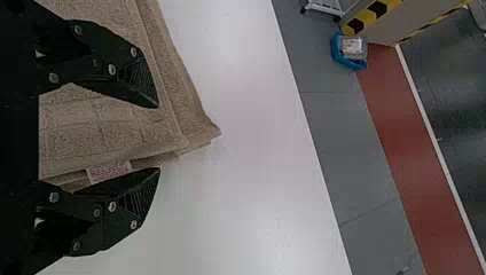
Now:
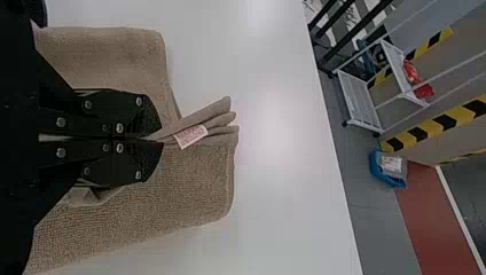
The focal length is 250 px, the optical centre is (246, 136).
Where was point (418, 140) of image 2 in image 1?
[378, 16]
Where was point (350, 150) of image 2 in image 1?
[310, 38]
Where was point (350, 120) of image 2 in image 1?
[308, 5]
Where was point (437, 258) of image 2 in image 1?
[393, 127]
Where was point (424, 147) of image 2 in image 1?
[383, 22]
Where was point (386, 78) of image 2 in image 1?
out of view
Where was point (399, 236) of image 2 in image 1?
[361, 114]
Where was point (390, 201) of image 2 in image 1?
[352, 83]
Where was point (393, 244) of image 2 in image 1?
[356, 122]
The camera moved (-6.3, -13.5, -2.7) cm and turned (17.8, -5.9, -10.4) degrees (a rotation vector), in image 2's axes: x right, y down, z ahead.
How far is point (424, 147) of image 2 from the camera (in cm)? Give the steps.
In image 1: (383, 22)
Lens distortion: small
Corrected for the turn = (383, 22) rotated by (-17.8, 5.9, 10.4) degrees = (418, 130)
Parallax in y = 130 - 147 = -17 px
Pixels from centre = 130 - 136 = -6 px
Depth = (focal length * move down - pixels from centre * move ahead) / parallax = (250 * (-13.5) - (-6) * (-2.7)) / (-17) = (-3375 - 16.2) / (-17) = -3391.2 / (-17) = 199.5 cm
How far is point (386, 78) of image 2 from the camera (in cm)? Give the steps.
In image 1: out of view, so can't triangulate
Depth ≈ 222.2 cm
